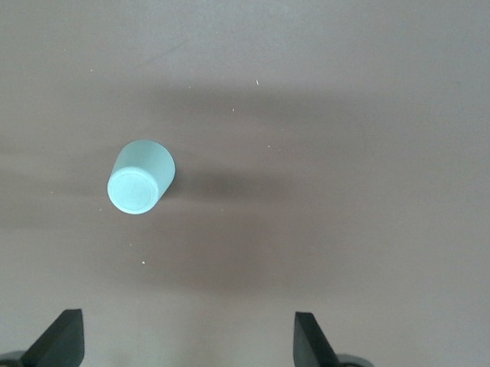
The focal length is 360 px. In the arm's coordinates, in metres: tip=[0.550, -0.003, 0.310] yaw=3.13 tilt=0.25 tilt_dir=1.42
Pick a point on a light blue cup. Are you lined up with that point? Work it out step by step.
Light blue cup: pixel (142, 174)
Spot straight below the gripper: (212, 149)
Gap right in the image ≈ -0.072 m
Gap up in the image ≈ -0.006 m
Image right, in the arm's axes = (cos(yaw), sin(yaw)) = (cos(3.13), sin(3.13)) = (-1.000, 0.012)
Image up, in the arm's axes = (-sin(yaw), cos(yaw)) = (-0.012, -1.000)
Move = gap right × image right + gap up × image up = -0.072 × (-1.000, 0.012) + (-0.006) × (-0.012, -1.000) = (0.072, 0.005) m
New position = tip + move = (0.550, -0.003) + (0.072, 0.005) = (0.622, 0.002) m
Length of the move = √(0.072² + 0.005²) = 0.072 m
Lined up (within 0.02 m)? 0.072 ≥ 0.02, so no
